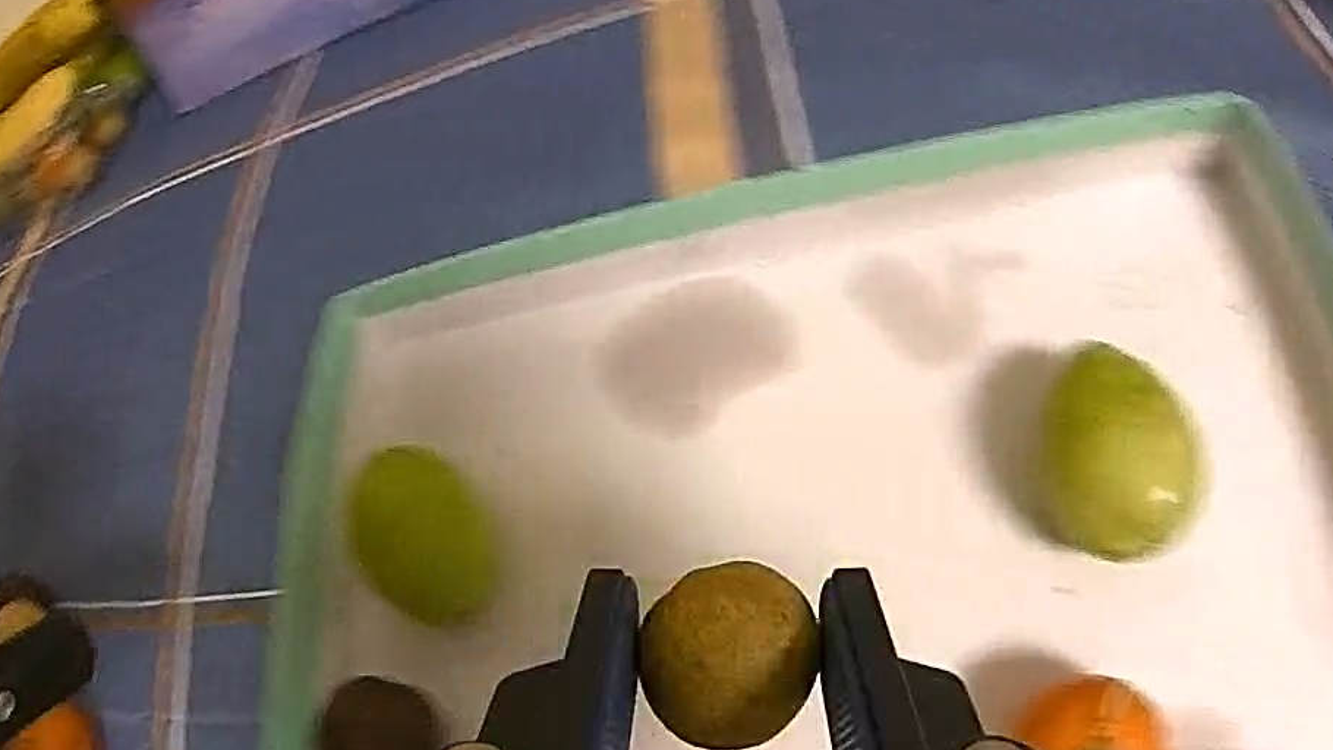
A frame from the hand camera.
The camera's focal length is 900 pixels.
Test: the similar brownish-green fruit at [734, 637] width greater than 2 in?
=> No
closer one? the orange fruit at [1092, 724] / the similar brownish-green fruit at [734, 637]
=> The similar brownish-green fruit
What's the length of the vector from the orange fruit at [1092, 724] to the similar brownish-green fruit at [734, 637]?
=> About 3.8 in
